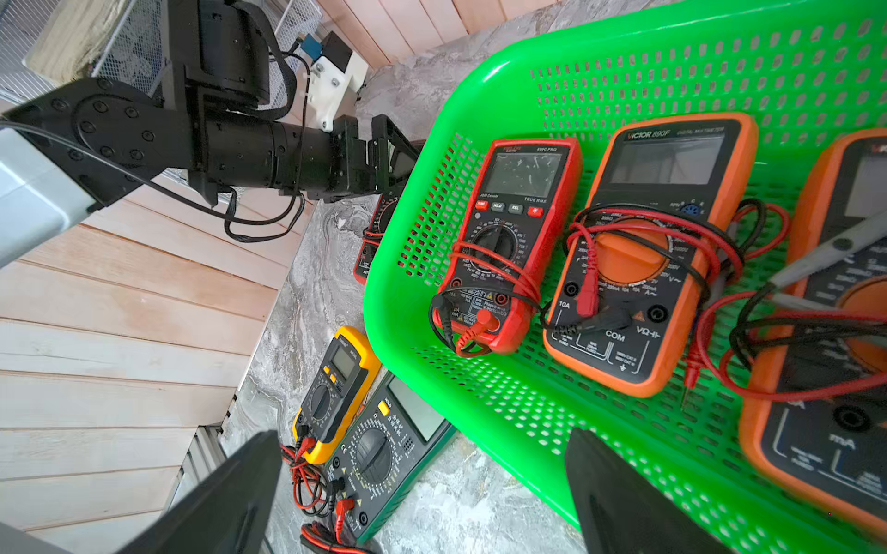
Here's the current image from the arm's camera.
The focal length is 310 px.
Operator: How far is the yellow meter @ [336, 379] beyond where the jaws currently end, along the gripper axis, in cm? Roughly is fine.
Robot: Roughly 21 centimetres.
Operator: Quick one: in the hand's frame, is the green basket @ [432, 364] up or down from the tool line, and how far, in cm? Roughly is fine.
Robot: 7 centimetres down.
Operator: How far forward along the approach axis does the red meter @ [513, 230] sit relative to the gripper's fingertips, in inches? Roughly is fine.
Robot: Roughly 7 inches.
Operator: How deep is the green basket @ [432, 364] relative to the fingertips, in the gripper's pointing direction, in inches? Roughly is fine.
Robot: Roughly 4 inches.
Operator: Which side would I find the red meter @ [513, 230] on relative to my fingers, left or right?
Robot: Right.
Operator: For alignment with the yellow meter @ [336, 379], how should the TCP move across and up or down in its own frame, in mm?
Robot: 106 millimetres to the left / 176 millimetres down.
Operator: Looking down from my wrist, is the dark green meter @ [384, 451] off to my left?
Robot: Yes.
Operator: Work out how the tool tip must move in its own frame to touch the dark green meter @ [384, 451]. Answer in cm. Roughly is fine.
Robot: 4 centimetres to the left / 18 centimetres down / 13 centimetres forward.
